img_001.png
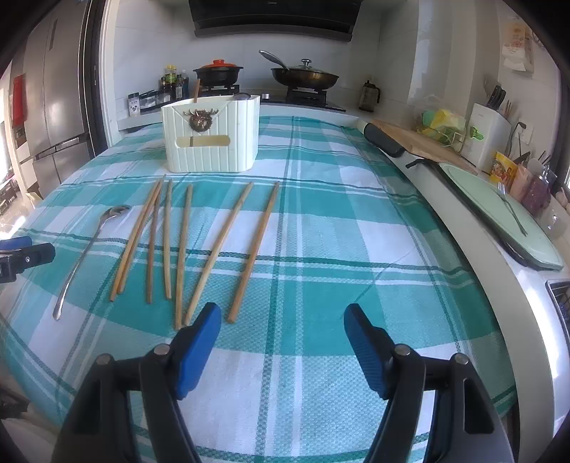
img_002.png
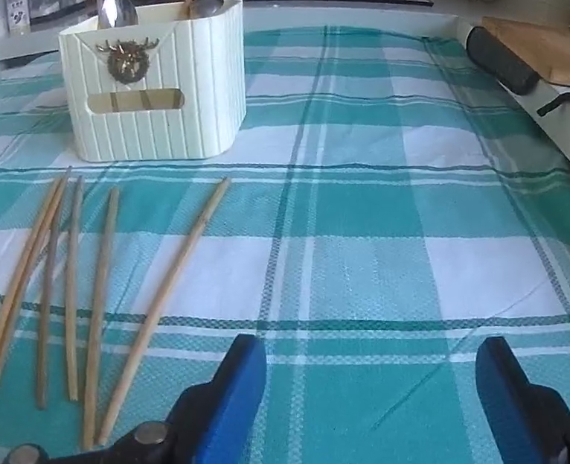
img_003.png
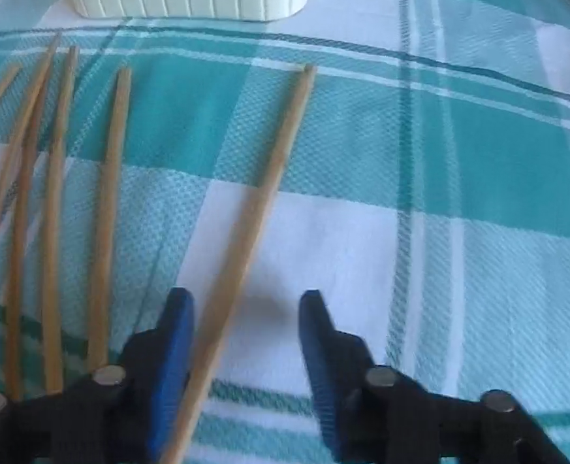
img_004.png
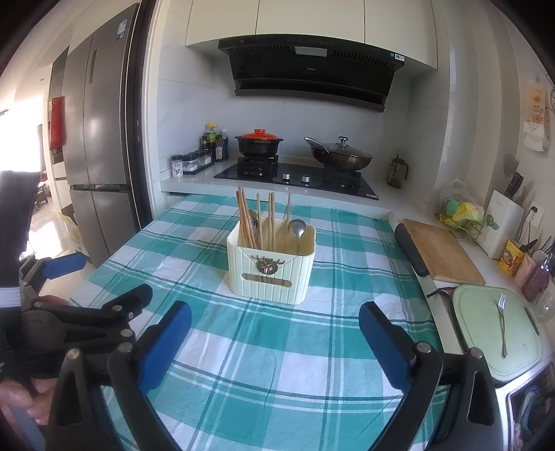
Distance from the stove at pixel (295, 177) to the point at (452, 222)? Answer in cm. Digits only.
75.4
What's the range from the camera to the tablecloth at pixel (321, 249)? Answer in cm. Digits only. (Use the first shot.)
22.7
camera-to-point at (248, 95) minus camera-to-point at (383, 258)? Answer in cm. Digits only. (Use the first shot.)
12.6
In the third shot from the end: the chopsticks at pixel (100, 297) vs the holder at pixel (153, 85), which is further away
holder
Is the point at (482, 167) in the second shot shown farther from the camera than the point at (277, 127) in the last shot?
No.
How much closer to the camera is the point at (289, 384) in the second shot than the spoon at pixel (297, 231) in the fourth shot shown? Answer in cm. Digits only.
23.5
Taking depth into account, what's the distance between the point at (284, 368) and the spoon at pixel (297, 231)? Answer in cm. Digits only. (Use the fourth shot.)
27.1
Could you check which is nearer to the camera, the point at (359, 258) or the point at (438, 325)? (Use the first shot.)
point at (438, 325)
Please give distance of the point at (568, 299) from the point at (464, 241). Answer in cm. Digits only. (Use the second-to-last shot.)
5.7
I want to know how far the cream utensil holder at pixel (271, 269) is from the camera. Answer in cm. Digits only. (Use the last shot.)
37.9
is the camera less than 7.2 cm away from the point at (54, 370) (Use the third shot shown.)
No.
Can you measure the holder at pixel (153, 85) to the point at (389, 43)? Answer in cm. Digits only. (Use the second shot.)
51.3
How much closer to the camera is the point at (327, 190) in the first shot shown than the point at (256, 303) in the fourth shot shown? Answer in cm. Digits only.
9.7
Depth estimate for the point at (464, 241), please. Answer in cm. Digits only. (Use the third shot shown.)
14.9
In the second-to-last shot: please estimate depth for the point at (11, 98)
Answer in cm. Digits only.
17.9
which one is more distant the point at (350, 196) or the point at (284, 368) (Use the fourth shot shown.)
point at (350, 196)
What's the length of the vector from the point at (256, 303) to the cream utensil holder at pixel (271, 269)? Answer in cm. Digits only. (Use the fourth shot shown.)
9.2
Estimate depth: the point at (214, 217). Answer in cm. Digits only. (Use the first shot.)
25.5
